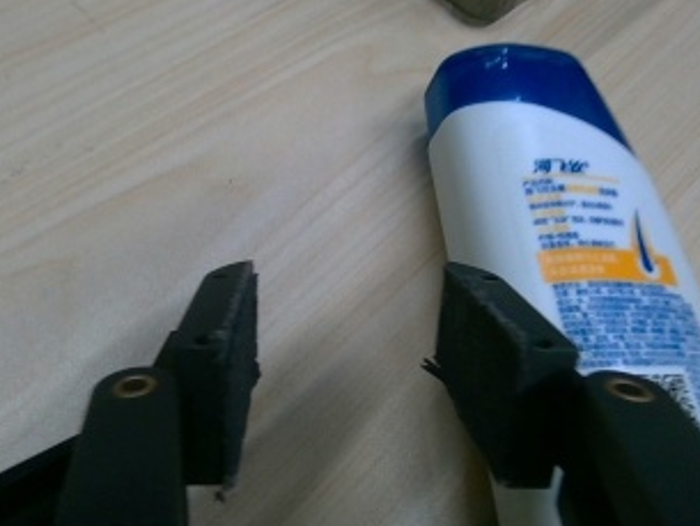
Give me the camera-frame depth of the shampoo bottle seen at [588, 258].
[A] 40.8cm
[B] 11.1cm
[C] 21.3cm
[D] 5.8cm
[B] 11.1cm

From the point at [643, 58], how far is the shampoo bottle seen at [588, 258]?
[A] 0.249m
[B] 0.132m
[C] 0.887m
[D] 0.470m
[B] 0.132m

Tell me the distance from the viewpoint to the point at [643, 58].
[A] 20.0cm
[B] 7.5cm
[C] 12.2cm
[A] 20.0cm

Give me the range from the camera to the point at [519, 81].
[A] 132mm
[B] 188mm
[A] 132mm

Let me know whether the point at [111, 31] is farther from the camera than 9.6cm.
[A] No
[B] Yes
[B] Yes

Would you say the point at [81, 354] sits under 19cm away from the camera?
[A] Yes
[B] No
[A] Yes

